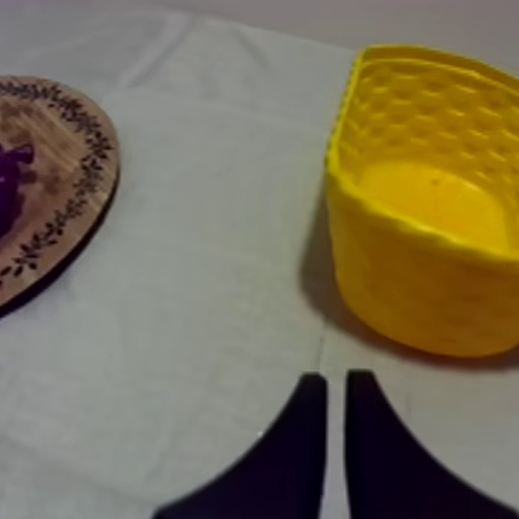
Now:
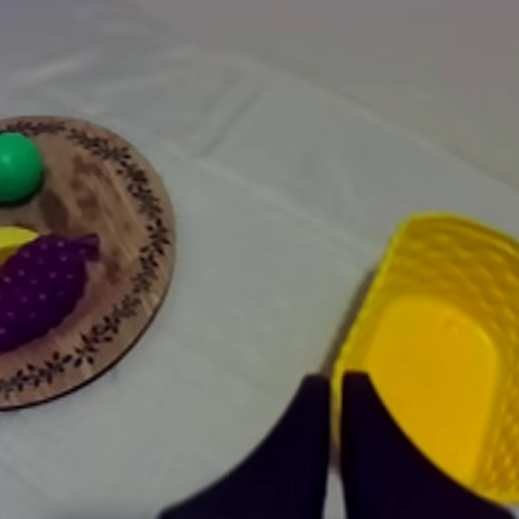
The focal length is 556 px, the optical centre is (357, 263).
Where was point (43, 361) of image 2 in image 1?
out of view
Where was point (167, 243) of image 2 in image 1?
[109, 149]
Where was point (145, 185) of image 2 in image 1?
[79, 109]
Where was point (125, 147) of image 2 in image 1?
[54, 85]
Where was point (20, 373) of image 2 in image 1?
out of view
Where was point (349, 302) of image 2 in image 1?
[321, 177]
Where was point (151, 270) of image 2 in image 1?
[95, 173]
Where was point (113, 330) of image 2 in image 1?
[57, 233]
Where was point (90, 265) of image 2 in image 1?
[26, 187]
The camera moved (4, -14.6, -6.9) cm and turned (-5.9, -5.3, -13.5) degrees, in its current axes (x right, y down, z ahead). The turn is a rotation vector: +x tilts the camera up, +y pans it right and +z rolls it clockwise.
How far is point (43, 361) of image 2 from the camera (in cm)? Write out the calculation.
Same point in image 1: out of view, so can't triangulate
Depth ≈ 37.0 cm
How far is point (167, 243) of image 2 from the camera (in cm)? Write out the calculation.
Same point in image 1: (109, 149)
Lens distortion: too large to triangulate
Depth ≈ 45.3 cm
